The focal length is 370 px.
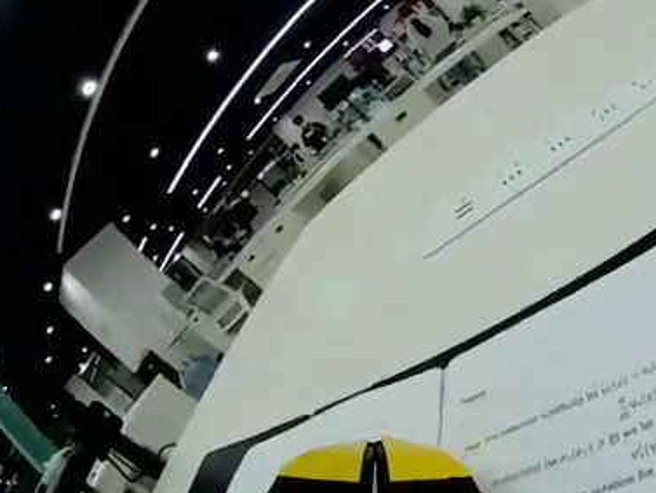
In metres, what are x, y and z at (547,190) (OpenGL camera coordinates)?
(0.138, 0.039, -0.204)

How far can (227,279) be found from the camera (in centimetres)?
311.7

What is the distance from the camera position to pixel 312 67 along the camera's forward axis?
5.573 m

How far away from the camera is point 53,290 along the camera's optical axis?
4056 millimetres

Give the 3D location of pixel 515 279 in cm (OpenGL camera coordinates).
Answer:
(9.7, -1.6, -17.2)

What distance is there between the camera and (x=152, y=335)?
3.831 metres

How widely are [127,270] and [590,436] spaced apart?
194.21 inches

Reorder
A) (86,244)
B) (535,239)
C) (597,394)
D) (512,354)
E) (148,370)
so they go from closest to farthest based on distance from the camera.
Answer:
(597,394) < (512,354) < (535,239) < (148,370) < (86,244)

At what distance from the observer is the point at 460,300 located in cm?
20.0

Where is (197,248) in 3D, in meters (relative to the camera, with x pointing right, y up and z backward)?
(-1.942, 0.003, -5.242)

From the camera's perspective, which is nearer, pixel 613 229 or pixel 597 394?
pixel 597 394

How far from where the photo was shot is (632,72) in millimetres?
208

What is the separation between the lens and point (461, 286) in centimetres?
20.9

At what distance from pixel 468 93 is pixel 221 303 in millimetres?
2833

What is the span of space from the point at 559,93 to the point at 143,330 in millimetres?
4387

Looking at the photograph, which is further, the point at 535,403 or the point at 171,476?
the point at 171,476

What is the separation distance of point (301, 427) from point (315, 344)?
10.6cm

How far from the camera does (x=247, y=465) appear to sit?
0.250 metres

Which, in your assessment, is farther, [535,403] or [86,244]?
[86,244]

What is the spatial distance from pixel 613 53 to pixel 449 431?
1.331 ft

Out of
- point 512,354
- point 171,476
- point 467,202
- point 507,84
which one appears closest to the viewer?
point 512,354

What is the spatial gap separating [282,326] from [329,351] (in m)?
0.185

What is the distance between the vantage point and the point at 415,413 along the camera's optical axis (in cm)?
15.0
